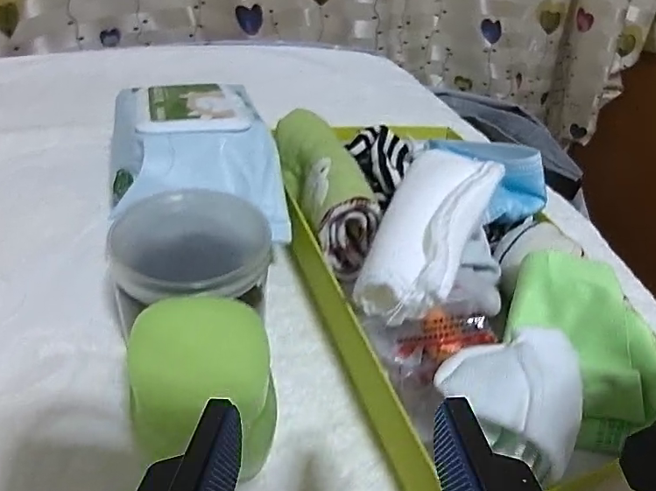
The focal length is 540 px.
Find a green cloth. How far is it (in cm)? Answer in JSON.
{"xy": [590, 326], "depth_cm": 22.6}
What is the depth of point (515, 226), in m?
0.287
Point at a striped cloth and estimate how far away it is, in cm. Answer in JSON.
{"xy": [380, 151], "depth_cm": 33.8}
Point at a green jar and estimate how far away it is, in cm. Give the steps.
Position in the image: (201, 379)
Endpoints: (128, 387), (275, 387)
Apparent size = 275 - 128 = 147 px
Physical size: about 4.8 cm
Distance = focal length * physical size / apparent size = 540 * 4.8 / 147 = 17.6 cm
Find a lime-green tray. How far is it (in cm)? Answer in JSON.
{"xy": [363, 370], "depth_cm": 22.7}
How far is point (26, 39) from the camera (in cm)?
60.7
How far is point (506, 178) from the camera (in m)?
0.292
